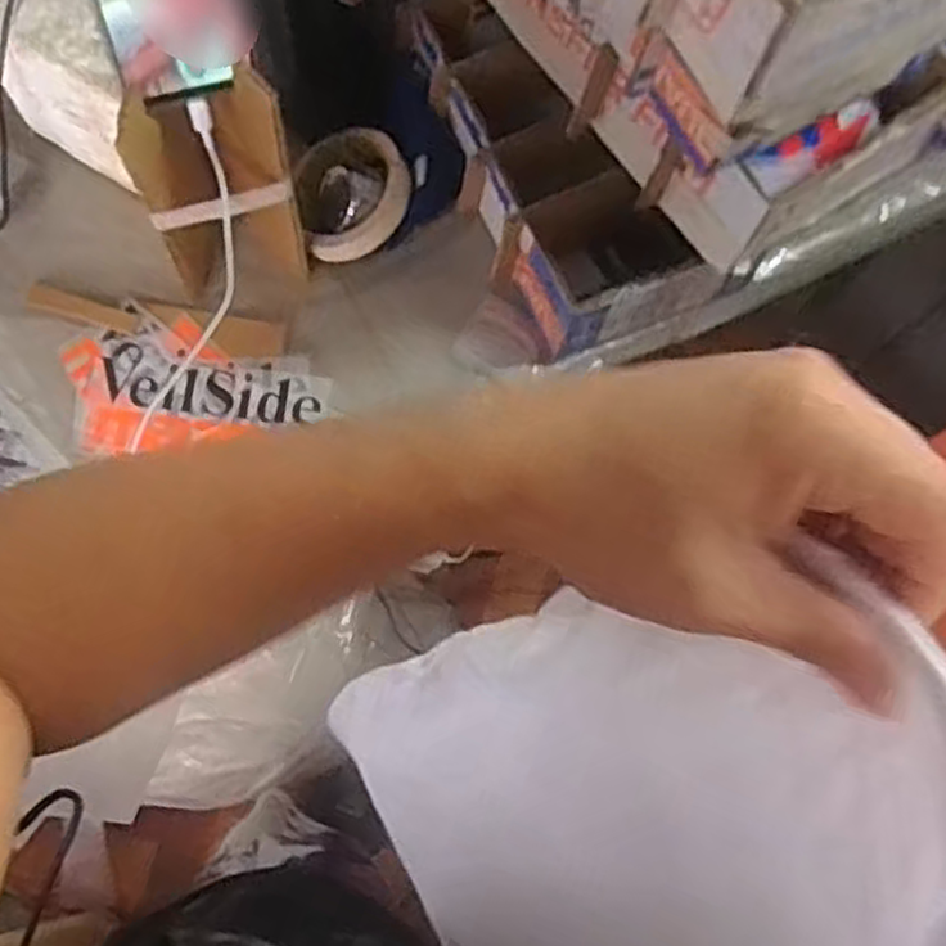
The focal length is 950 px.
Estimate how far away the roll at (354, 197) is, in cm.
70.0
